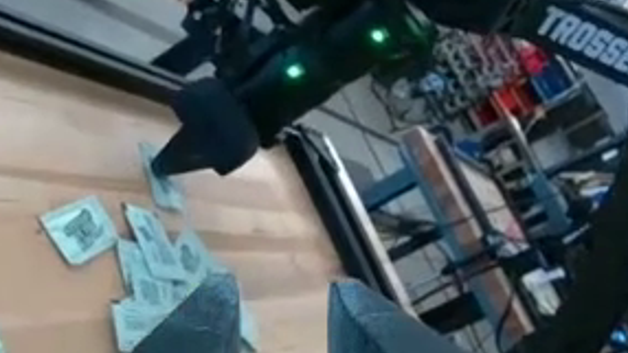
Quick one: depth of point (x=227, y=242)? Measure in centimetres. 58.5 centimetres.
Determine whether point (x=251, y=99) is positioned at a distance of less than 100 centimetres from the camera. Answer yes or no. Yes.
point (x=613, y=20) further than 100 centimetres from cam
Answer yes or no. No.
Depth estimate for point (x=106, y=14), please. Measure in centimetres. 266.1 centimetres.
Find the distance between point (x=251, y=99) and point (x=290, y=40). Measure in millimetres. 49 millimetres.
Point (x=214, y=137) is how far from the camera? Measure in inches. 18.2 inches.
